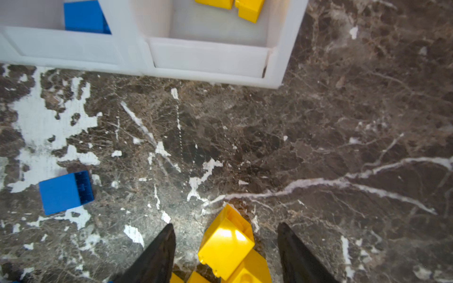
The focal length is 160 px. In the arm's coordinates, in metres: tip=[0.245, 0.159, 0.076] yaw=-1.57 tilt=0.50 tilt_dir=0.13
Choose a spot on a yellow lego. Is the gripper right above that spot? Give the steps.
Yellow lego: pixel (228, 241)
Going straight down, the gripper lands at: (228, 196)
Offset right in the picture ~ 0.001 m
Offset up in the picture ~ -0.026 m
Picture right, in the arm's axes = (cos(yaw), sin(yaw)) = (cos(-1.57), sin(-1.57)) = (0.001, -1.000)
Picture up, in the arm's axes = (-sin(yaw), cos(yaw)) = (1.000, 0.001)
Move = offset right * picture right + offset up * picture up = 0.001 * (0.001, -1.000) + (-0.026) * (1.000, 0.001) = (-0.026, -0.001) m
New position = tip + move = (0.245, 0.159) + (-0.026, -0.001) = (0.219, 0.158) m
Distance to move = sqrt((-0.026)**2 + (-0.001)**2) = 0.026 m
Lined up (within 0.02 m)? 0.026 >= 0.02, so no
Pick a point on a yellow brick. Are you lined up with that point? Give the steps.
Yellow brick: pixel (252, 270)
Going straight down, the gripper lands at: (228, 196)
Offset right in the picture ~ 0.020 m
Offset up in the picture ~ -0.048 m
Picture right, in the arm's axes = (cos(yaw), sin(yaw)) = (cos(-1.57), sin(-1.57)) = (0.001, -1.000)
Picture up, in the arm's axes = (-sin(yaw), cos(yaw)) = (1.000, 0.001)
Move = offset right * picture right + offset up * picture up = 0.020 * (0.001, -1.000) + (-0.048) * (1.000, 0.001) = (-0.048, -0.020) m
New position = tip + move = (0.245, 0.159) + (-0.048, -0.020) = (0.197, 0.139) m
Distance to move = sqrt((-0.048)**2 + (-0.020)**2) = 0.052 m
Lined up (within 0.02 m)? 0.052 >= 0.02, so no
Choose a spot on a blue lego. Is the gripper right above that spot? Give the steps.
Blue lego: pixel (66, 192)
Going straight down, the gripper lands at: (228, 196)
Offset right in the picture ~ -0.158 m
Offset up in the picture ~ 0.007 m
Picture right, in the arm's axes = (cos(yaw), sin(yaw)) = (cos(-1.57), sin(-1.57)) = (0.001, -1.000)
Picture up, in the arm's axes = (-sin(yaw), cos(yaw)) = (1.000, 0.001)
Move = offset right * picture right + offset up * picture up = -0.158 * (0.001, -1.000) + 0.007 * (1.000, 0.001) = (0.007, 0.158) m
New position = tip + move = (0.245, 0.159) + (0.007, 0.158) = (0.252, 0.317) m
Distance to move = sqrt(0.007**2 + 0.158**2) = 0.158 m
Lined up (within 0.02 m)? 0.158 >= 0.02, so no
